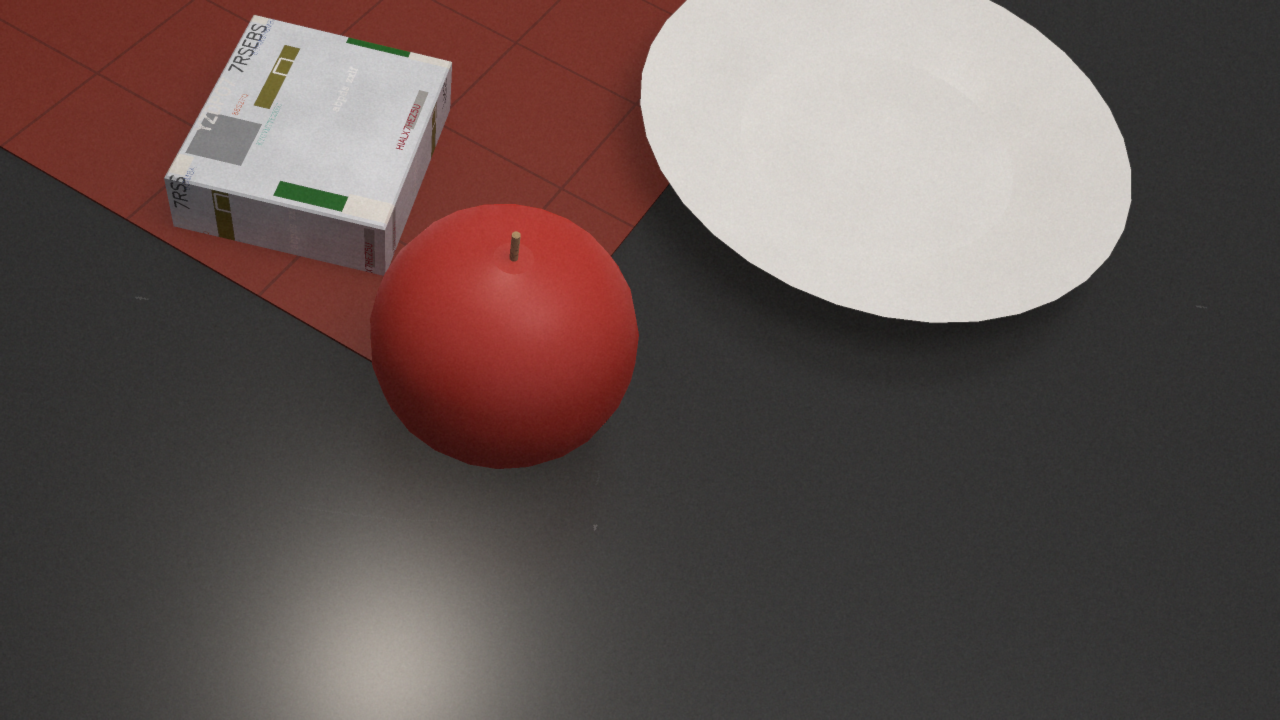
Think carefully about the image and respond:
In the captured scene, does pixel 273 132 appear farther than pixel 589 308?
Yes

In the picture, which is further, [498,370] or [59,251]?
[59,251]

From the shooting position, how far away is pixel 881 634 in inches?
16.52

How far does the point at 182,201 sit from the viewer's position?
45.7 cm

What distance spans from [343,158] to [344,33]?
0.314ft

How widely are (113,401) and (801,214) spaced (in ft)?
0.823

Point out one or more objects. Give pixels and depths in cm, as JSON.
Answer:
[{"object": "box", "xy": [312, 145], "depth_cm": 46.6}]

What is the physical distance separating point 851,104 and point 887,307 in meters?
0.116

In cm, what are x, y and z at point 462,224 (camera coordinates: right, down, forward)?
(-5.2, -4.0, 39.7)

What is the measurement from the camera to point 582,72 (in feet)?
1.786

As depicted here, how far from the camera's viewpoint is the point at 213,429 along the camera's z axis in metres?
0.427

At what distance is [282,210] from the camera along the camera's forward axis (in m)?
0.452

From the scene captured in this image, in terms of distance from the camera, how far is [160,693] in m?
0.377

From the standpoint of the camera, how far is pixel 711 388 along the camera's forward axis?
46.5 cm

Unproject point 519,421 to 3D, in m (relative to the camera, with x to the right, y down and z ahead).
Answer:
(-0.034, 0.017, 0.385)

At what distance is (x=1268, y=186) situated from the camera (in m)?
0.566

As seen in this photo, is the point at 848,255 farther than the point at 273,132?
Yes

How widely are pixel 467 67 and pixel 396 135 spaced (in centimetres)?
7.4
